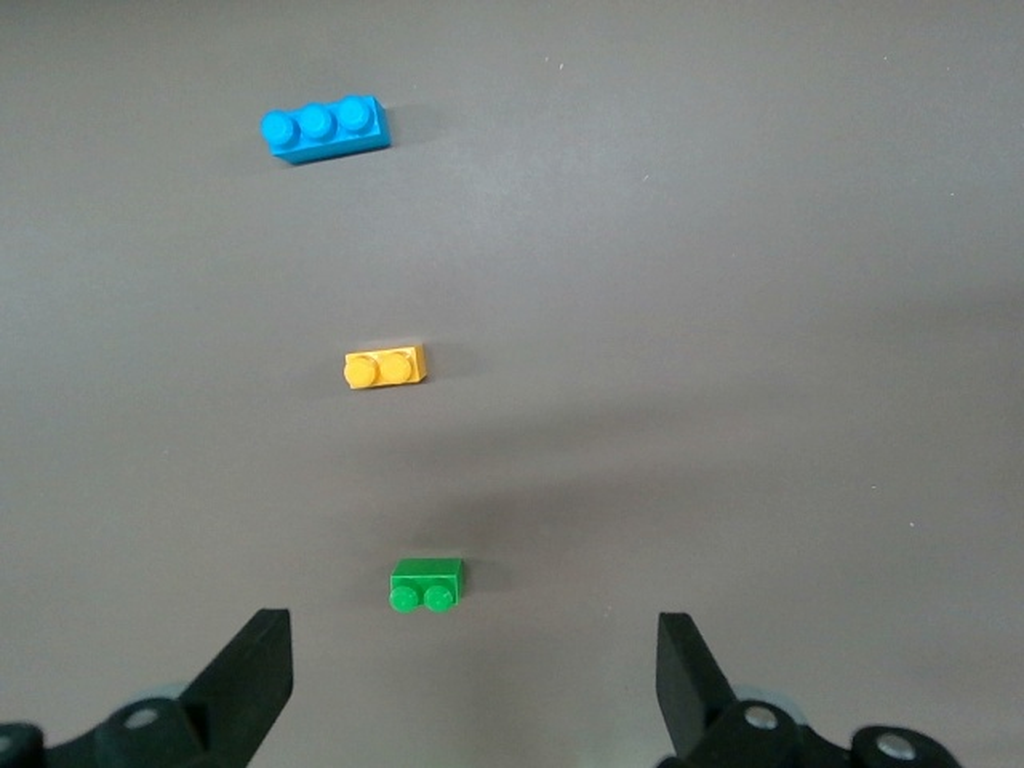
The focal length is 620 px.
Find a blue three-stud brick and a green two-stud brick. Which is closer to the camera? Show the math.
Blue three-stud brick: pixel (325, 128), depth ≈ 50.4 cm
Green two-stud brick: pixel (426, 586), depth ≈ 57.6 cm
Comparison: 50.4 < 57.6
Answer: blue three-stud brick
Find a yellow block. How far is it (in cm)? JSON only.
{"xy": [384, 368], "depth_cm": 53.7}
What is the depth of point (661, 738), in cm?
64.1
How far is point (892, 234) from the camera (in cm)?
54.8
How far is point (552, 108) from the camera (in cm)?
53.7
